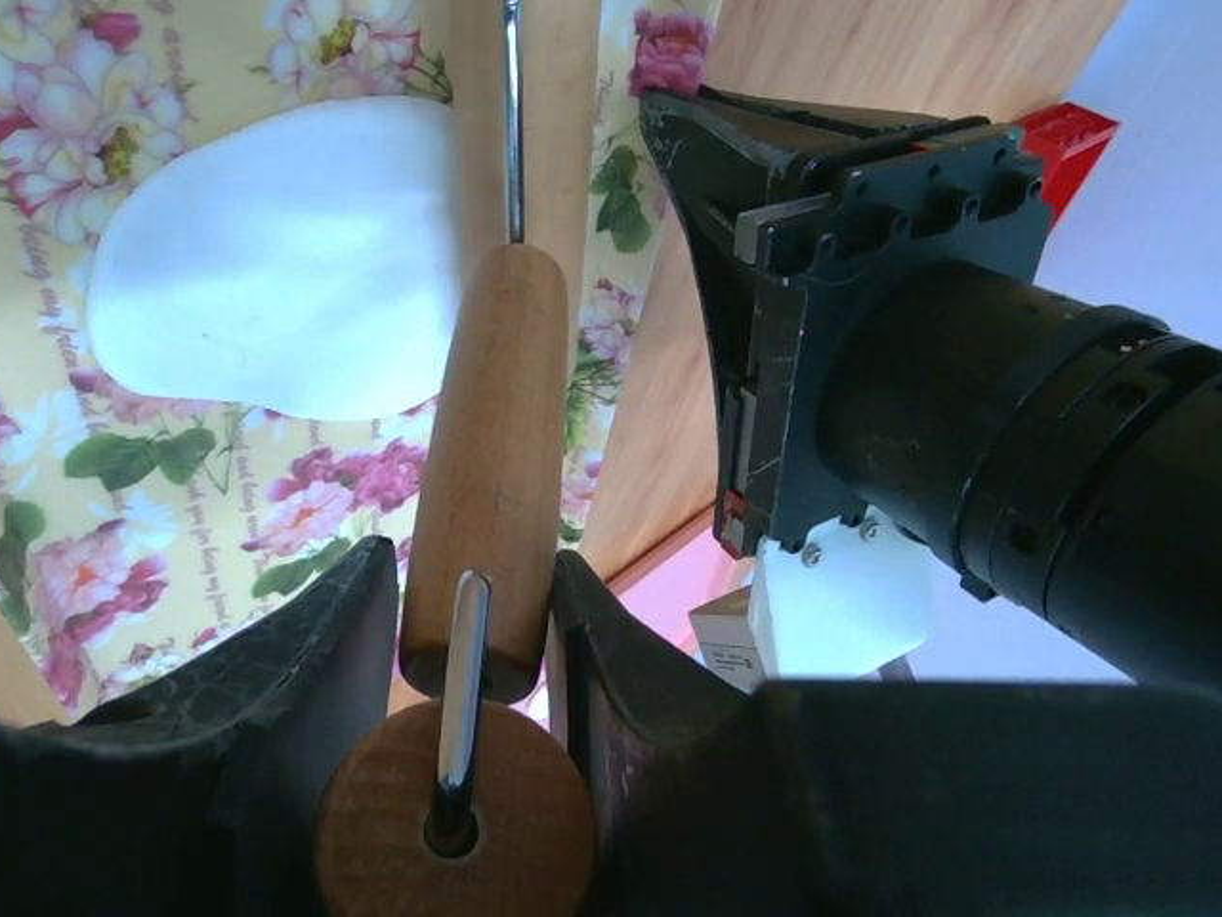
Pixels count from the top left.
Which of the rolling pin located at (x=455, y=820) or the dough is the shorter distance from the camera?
the rolling pin

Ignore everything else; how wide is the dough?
92mm

